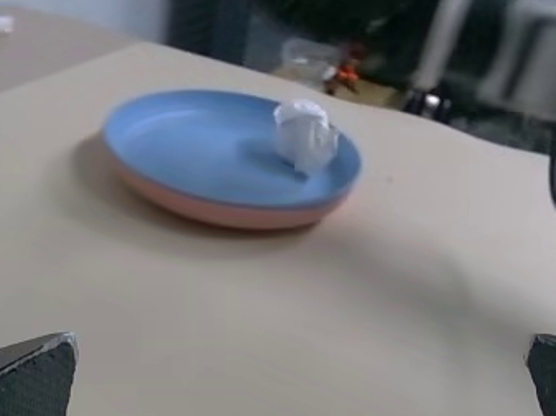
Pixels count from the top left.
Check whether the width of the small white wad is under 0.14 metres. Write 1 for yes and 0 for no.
1
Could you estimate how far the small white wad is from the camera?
0.496 metres
